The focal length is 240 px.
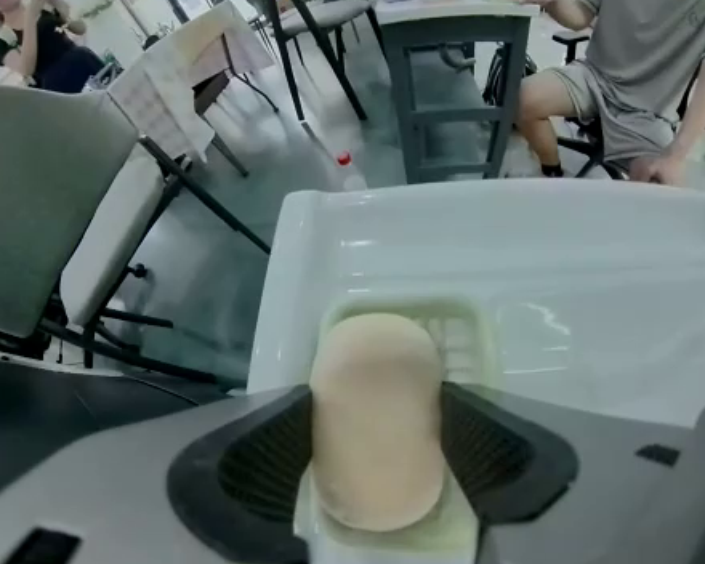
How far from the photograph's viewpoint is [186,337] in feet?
2.68

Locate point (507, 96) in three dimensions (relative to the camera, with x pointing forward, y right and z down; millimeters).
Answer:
(528, 456, -561)

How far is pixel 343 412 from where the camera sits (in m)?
0.11

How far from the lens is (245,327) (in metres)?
0.76

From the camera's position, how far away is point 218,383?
720 millimetres

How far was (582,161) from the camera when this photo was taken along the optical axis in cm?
81.8

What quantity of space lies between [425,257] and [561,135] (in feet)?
5.01

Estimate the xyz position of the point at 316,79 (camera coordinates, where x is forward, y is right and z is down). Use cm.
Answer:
(125.7, -25.8, -127.7)

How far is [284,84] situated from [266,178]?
0.95 m

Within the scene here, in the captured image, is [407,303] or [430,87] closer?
[407,303]

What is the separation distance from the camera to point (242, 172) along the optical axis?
1023 millimetres

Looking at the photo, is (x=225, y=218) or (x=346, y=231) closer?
(x=346, y=231)

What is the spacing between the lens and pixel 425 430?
0.10 meters

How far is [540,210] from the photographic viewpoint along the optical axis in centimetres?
11.5

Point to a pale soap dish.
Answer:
(473,330)

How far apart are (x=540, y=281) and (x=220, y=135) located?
1798mm

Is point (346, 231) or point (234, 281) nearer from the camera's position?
point (346, 231)

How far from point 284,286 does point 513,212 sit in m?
0.14
